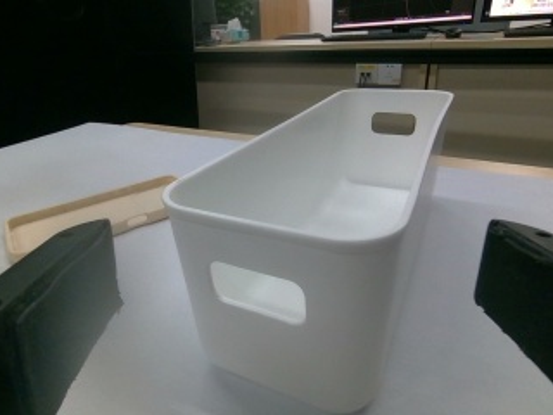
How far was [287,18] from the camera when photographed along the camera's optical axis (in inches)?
173.49

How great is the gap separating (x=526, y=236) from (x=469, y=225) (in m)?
0.262

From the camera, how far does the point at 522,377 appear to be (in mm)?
188

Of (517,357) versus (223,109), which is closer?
(517,357)

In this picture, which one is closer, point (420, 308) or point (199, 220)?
point (199, 220)

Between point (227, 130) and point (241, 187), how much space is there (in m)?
1.727

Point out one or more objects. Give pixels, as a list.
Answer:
- case (90, 215)

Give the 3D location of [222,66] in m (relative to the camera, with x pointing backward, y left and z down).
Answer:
(-1.743, 0.256, -0.659)

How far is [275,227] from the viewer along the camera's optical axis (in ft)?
0.423

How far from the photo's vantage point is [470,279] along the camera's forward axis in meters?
0.258

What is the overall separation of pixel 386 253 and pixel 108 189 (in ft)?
1.210

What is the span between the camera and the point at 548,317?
0.237 ft

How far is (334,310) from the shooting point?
5.28 inches

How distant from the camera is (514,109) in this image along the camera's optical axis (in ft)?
4.374

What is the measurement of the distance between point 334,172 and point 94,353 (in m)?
0.260

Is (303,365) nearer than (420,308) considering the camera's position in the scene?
Yes

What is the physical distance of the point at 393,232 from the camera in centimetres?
12.1

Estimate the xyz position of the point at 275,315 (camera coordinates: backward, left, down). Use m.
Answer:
(-0.150, 0.000, 0.043)
